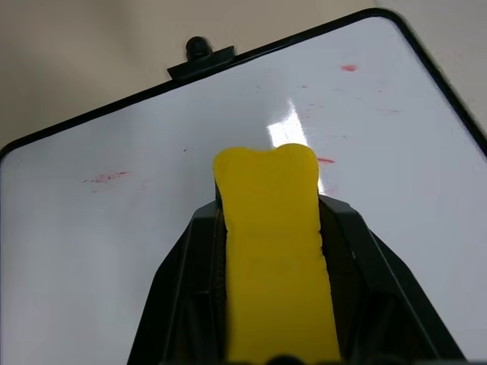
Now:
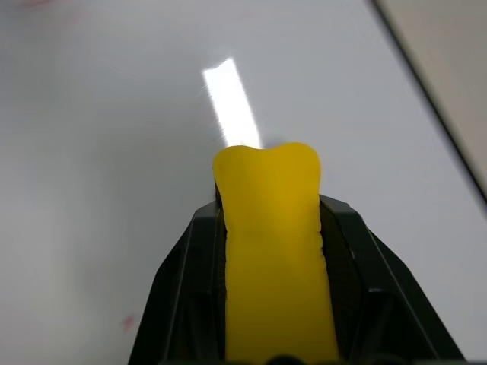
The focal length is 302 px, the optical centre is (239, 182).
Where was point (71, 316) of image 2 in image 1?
out of view
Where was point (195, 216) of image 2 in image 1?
on the gripper
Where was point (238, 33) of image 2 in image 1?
hidden
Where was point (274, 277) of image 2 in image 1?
moved
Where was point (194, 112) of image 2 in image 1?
hidden
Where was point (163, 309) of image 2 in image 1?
on the gripper
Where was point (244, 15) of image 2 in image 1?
hidden
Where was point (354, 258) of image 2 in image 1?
on the gripper
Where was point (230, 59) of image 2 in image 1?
hidden
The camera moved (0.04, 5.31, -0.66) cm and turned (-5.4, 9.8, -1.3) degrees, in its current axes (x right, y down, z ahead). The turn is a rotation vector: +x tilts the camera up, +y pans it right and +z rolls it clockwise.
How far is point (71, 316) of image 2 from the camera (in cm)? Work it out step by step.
Match in image 1: out of view, so can't triangulate
Depth by eye ≈ 10.2 cm
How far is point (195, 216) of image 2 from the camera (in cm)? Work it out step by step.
Match in image 1: it moves with the camera, so can't triangulate
Depth by eye ≈ 8.0 cm
